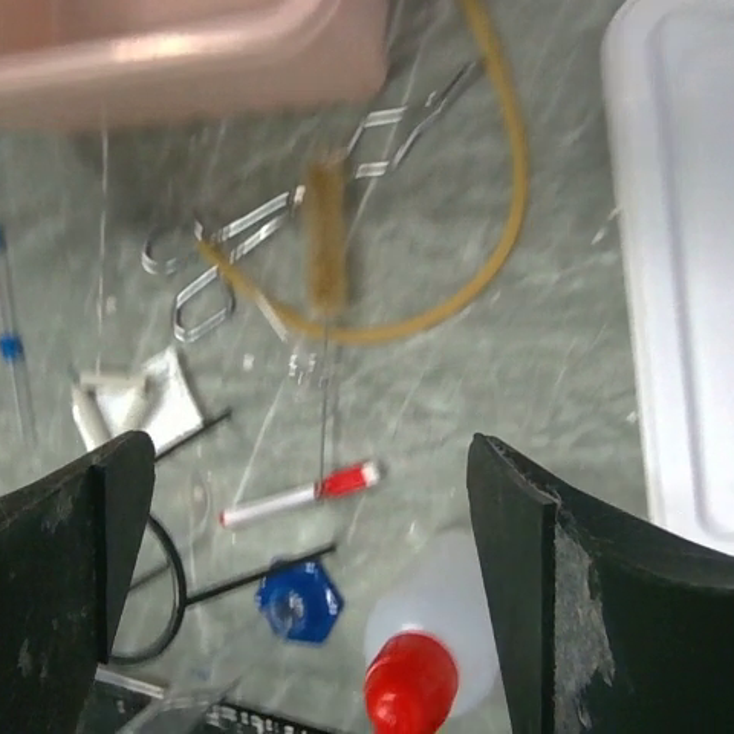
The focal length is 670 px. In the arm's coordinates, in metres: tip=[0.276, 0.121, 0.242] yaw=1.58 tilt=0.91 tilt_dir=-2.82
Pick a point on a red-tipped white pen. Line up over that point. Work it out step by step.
Red-tipped white pen: pixel (302, 497)
Going straight down, the gripper lands at: (479, 389)
Offset right in the image ≈ -0.106 m
Offset up in the image ≈ -0.067 m
Image right, in the arm's axes = (cos(yaw), sin(yaw)) = (cos(1.58), sin(1.58)) = (-0.009, 1.000)
Image up, in the arm's axes = (-sin(yaw), cos(yaw)) = (-1.000, -0.009)
Move = offset right · image right + offset up · image up = -0.106 · (-0.009, 1.000) + (-0.067) · (-1.000, -0.009) = (0.068, -0.105) m
Target = tip + move = (0.276, 0.121) + (0.068, -0.105) = (0.344, 0.016) m
Distance to move = √(0.068² + (-0.105)²) = 0.125 m
Lined up before the move (within 0.02 m)? 0.125 ≥ 0.02, so no
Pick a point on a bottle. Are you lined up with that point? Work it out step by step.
Bottle: pixel (427, 661)
Going straight down, the gripper lands at: (479, 389)
Offset right in the image ≈ 0.001 m
Offset up in the image ≈ -0.095 m
Image right, in the arm's axes = (cos(yaw), sin(yaw)) = (cos(1.58), sin(1.58)) = (-0.009, 1.000)
Image up, in the arm's axes = (-sin(yaw), cos(yaw)) = (-1.000, -0.009)
Move = offset right · image right + offset up · image up = 0.001 · (-0.009, 1.000) + (-0.095) · (-1.000, -0.009) = (0.095, 0.002) m
Target = tip + move = (0.276, 0.121) + (0.095, 0.002) = (0.371, 0.123) m
Distance to move = √(0.095² + 0.002²) = 0.095 m
Lined up (within 0.02 m)? 0.095 ≥ 0.02, so no
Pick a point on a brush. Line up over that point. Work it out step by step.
Brush: pixel (324, 214)
Going straight down, the gripper lands at: (479, 389)
Offset right in the image ≈ -0.089 m
Offset up in the image ≈ 0.102 m
Image right, in the arm's axes = (cos(yaw), sin(yaw)) = (cos(1.58), sin(1.58)) = (-0.009, 1.000)
Image up, in the arm's axes = (-sin(yaw), cos(yaw)) = (-1.000, -0.009)
Move = offset right · image right + offset up · image up = -0.089 · (-0.009, 1.000) + 0.102 · (-1.000, -0.009) = (-0.101, -0.090) m
Target = tip + move = (0.276, 0.121) + (-0.101, -0.090) = (0.175, 0.031) m
Distance to move = √((-0.101)² + (-0.090)²) = 0.135 m
Lined up before the move (within 0.02 m)? 0.135 ≥ 0.02, so no
